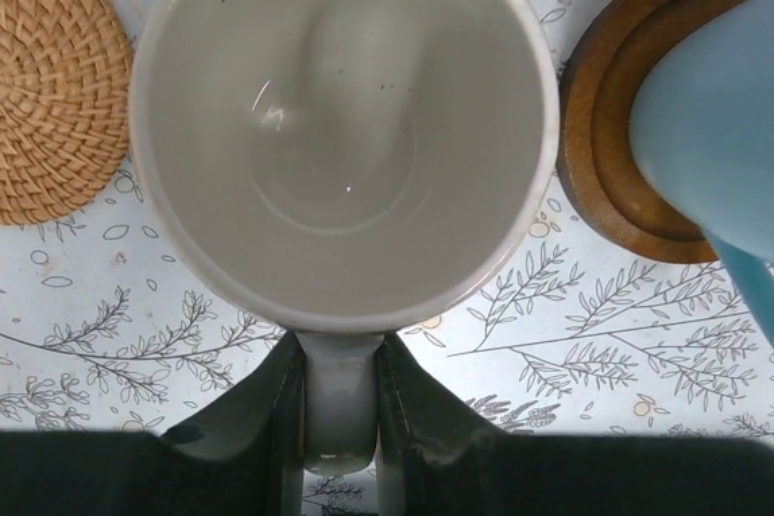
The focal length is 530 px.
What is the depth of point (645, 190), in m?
0.194
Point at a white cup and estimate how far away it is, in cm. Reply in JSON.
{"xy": [310, 46], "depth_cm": 13.0}
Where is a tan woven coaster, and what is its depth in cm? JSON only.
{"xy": [24, 55], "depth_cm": 17.4}
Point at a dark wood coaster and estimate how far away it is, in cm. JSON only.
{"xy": [661, 11], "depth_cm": 17.6}
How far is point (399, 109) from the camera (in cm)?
14.0
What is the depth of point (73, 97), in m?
0.178
